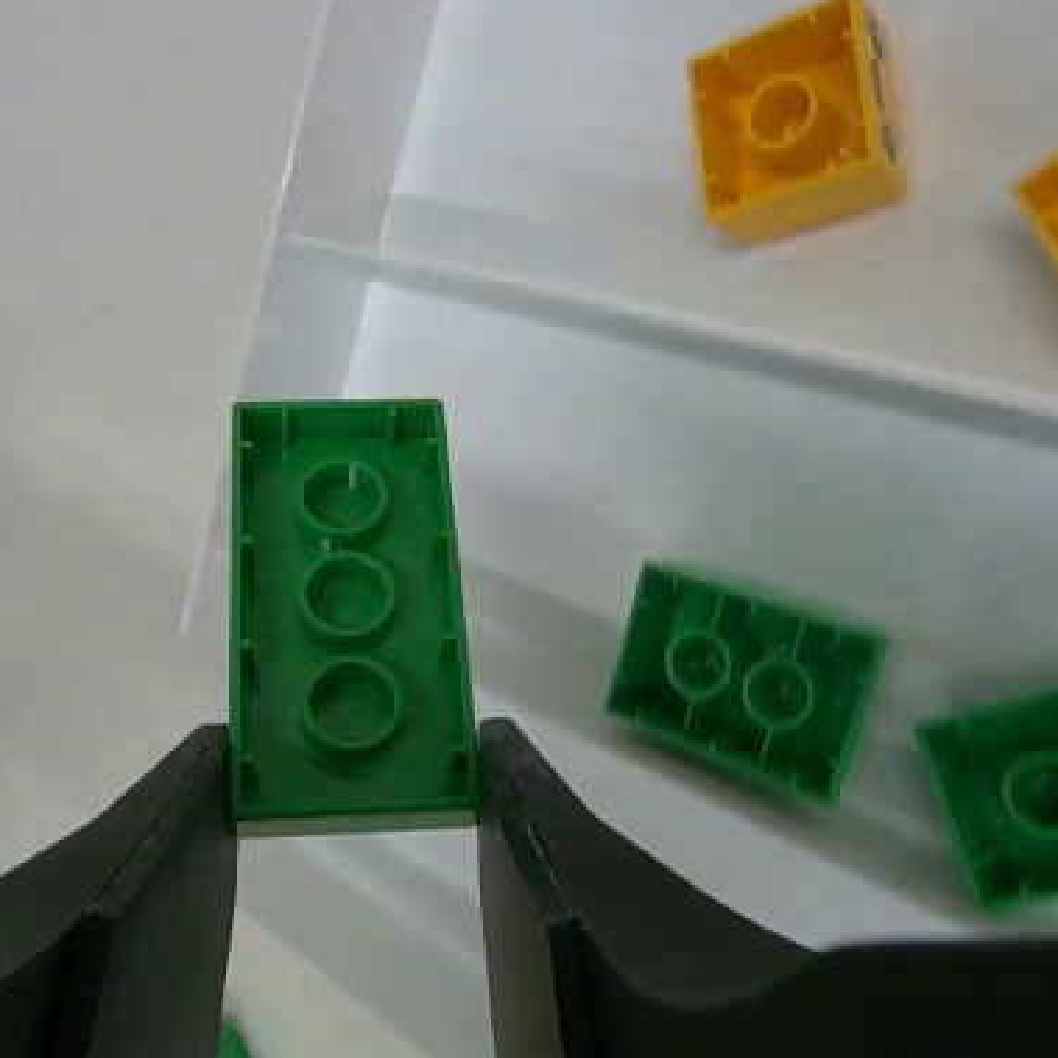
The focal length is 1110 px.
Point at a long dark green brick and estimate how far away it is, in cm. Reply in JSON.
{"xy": [344, 651], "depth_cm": 14.8}
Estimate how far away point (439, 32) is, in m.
0.267
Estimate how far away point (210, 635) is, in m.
0.329
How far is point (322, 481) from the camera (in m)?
0.160
